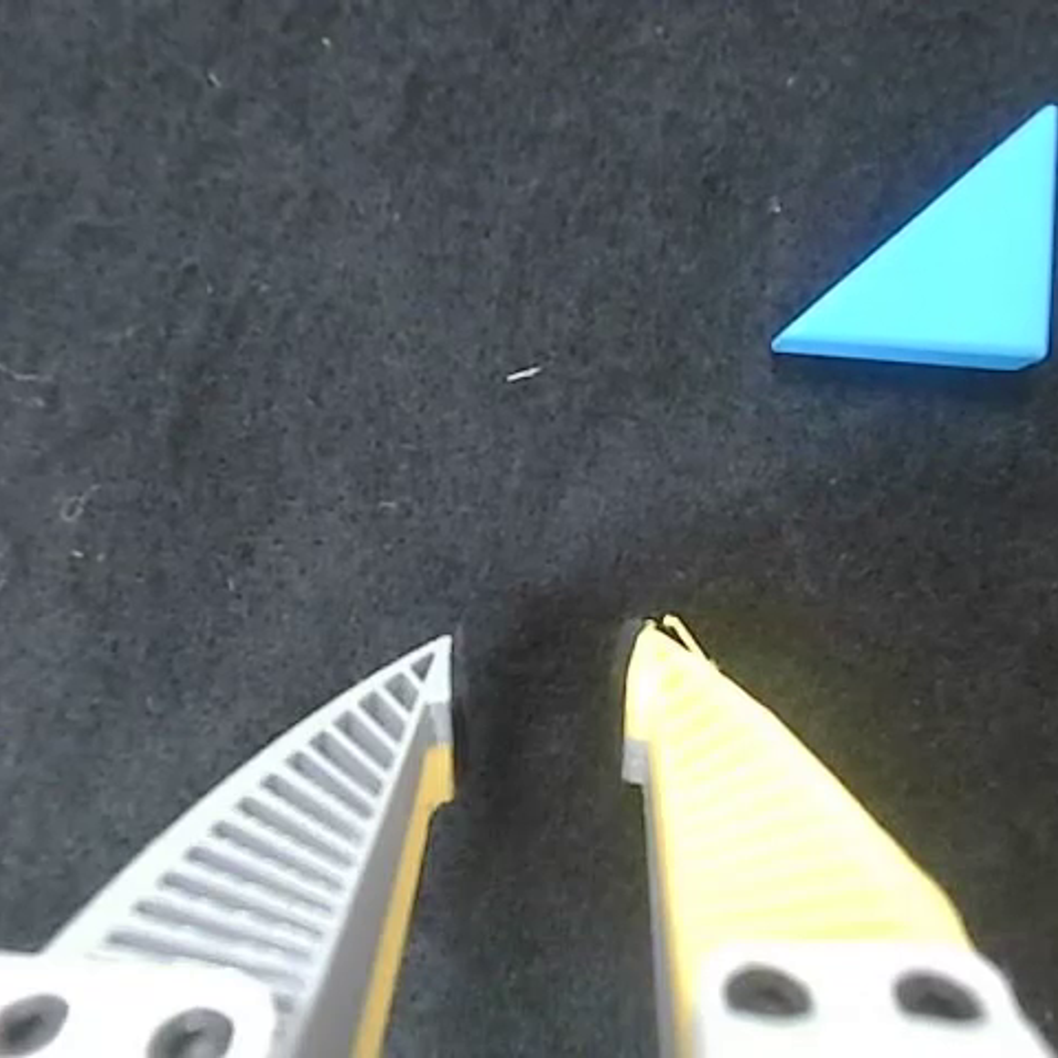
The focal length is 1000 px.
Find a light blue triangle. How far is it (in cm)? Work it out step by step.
Location: (951, 265)
Endpoints: (909, 221), (1033, 365)
Span in the image = sqrt((1033 - 909)^2 + (365 - 221)^2) = 190 px
Physical span: about 2.4 cm
Distance from the camera = focal length * physical span / span in the image = 1000 * 2.4 / 190 = 12.6 cm
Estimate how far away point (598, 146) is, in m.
0.134
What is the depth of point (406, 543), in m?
0.134
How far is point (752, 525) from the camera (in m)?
0.135
